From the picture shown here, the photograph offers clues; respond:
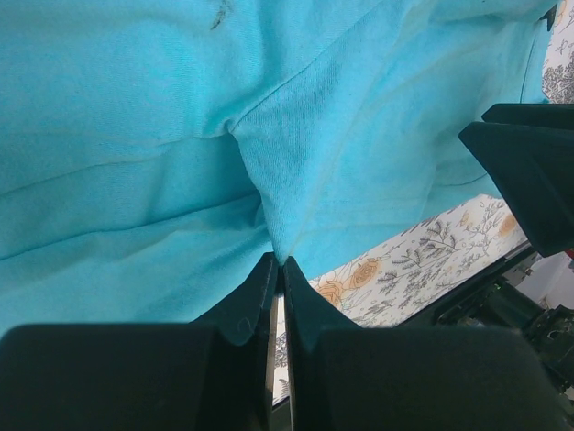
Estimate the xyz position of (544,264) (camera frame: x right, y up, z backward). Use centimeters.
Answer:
(41.2, -7.9, -57.5)

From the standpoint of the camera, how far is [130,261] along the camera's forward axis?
0.153 meters

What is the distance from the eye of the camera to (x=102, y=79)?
113 millimetres

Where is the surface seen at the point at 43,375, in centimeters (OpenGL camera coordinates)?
(-2.1, -1.4, -3.0)

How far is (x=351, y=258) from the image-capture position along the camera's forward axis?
24.3 cm

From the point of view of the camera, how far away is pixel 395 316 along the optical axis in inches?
14.27

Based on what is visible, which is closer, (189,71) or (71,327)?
(71,327)

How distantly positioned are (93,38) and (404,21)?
12.2 centimetres

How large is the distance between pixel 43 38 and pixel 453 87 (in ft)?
0.661

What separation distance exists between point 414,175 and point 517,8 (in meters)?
0.100

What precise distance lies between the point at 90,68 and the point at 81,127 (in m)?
0.019

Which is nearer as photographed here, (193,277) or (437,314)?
(193,277)

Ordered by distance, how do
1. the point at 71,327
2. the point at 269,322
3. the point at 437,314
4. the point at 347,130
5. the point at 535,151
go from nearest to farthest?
the point at 71,327
the point at 269,322
the point at 347,130
the point at 535,151
the point at 437,314

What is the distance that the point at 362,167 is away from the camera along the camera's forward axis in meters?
0.200

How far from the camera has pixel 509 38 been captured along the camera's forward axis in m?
0.216

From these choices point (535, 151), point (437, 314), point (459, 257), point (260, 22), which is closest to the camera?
point (260, 22)

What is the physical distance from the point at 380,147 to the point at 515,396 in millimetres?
181

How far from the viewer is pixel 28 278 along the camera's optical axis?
0.453ft

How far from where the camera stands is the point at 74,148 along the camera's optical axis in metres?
0.121

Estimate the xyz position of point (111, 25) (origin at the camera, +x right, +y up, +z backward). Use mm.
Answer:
(-53, 57, -106)

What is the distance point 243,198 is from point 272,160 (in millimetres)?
37

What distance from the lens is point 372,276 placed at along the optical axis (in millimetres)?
291
